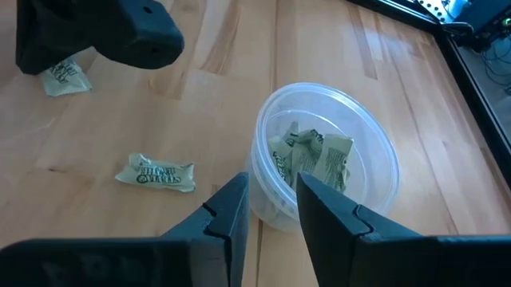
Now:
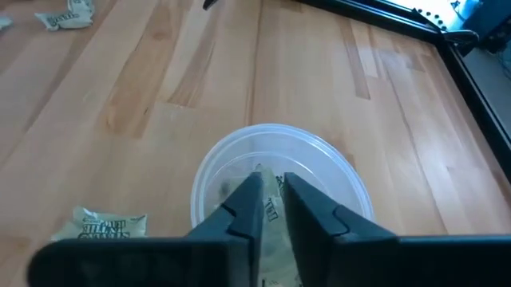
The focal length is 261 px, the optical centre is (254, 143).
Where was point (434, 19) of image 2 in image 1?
[434, 11]
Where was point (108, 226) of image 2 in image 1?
[161, 171]
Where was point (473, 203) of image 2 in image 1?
[463, 173]
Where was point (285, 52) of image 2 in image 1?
[301, 32]
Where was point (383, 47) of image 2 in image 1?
[388, 33]
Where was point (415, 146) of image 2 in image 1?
[416, 122]
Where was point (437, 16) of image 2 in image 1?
[436, 8]
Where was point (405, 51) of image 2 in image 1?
[407, 39]
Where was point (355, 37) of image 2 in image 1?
[363, 23]
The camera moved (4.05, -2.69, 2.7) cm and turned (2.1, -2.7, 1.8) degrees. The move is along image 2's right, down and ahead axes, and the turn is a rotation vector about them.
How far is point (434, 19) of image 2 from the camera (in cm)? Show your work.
Same point in image 1: (434, 11)
Lens distortion: small
With the camera's turn undone = (434, 11) rotated by (-2.1, 2.7, -1.8) degrees = (445, 13)
Parallax in x = 445 - 434 = 11 px
Pixels from centre = 445 - 254 = 191 px
Depth = (focal length * move right - pixels from centre * move ahead) / parallax = (261 * 4.05 - 191 * 2.7) / 11 = (1057.05 - 515.7) / 11 = 541.35 / 11 = 49.2 cm
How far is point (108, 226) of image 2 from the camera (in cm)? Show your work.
Same point in image 1: (161, 171)
Lens distortion: small
With the camera's turn undone = (161, 171) rotated by (-2.1, 2.7, -1.8) degrees = (175, 183)
Parallax in x = 175 - 108 = 67 px
Pixels from centre = 175 - 254 = -79 px
Depth = (focal length * move right - pixels from centre * move ahead) / parallax = (261 * 4.05 - (-79) * 2.7) / 67 = (1057.05 - (-213.3)) / 67 = 1270.35 / 67 = 19.0 cm
